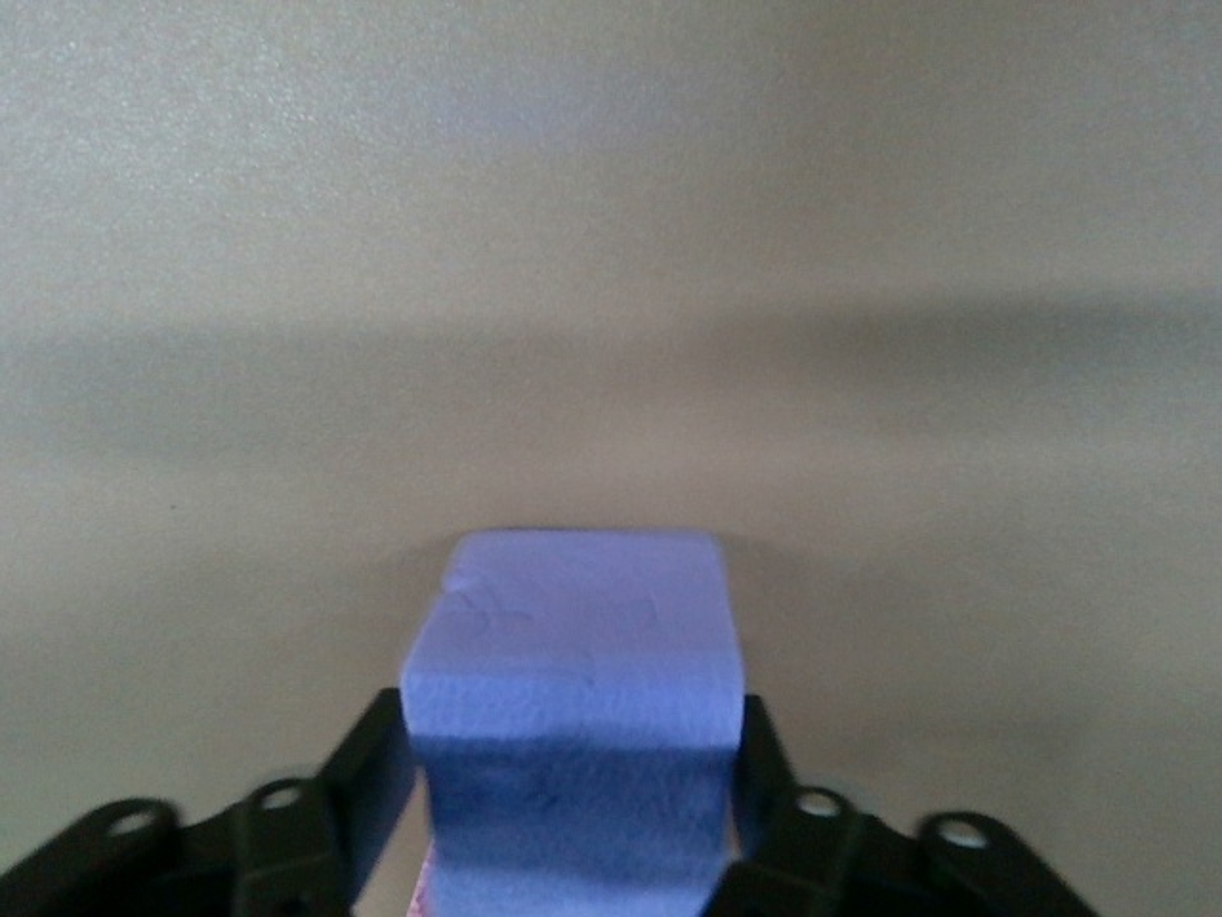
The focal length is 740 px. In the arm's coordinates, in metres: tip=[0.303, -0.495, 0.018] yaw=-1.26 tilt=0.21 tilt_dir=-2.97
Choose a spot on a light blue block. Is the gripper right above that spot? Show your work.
Light blue block: pixel (571, 667)
Going straight down, the gripper lands at: (570, 746)
Offset right in the image ~ 0.005 m
Offset up in the image ~ 0.041 m
Image right, in the arm's axes = (cos(yaw), sin(yaw)) = (cos(-1.26), sin(-1.26)) = (0.306, -0.952)
Image up, in the arm's axes = (-sin(yaw), cos(yaw)) = (0.952, 0.306)
Move = offset right * image right + offset up * image up = 0.005 * (0.306, -0.952) + 0.041 * (0.952, 0.306) = (0.041, 0.008) m
New position = tip + move = (0.303, -0.495) + (0.041, 0.008) = (0.344, -0.487) m
Length of the move = sqrt(0.041**2 + 0.008**2) = 0.042 m
Lined up (within 0.02 m)? 0.042 >= 0.02, so no
